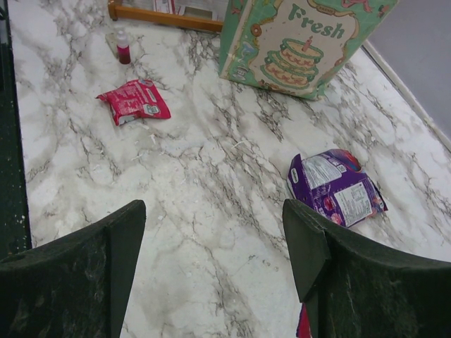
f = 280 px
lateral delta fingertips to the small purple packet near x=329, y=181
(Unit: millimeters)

154 mm right

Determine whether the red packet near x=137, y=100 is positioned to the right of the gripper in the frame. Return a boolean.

false

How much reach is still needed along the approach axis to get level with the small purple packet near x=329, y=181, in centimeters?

about 15.4 cm

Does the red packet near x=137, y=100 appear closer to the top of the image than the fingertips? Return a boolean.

true

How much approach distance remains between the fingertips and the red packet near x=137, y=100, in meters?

about 0.282 m

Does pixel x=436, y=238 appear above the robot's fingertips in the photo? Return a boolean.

false

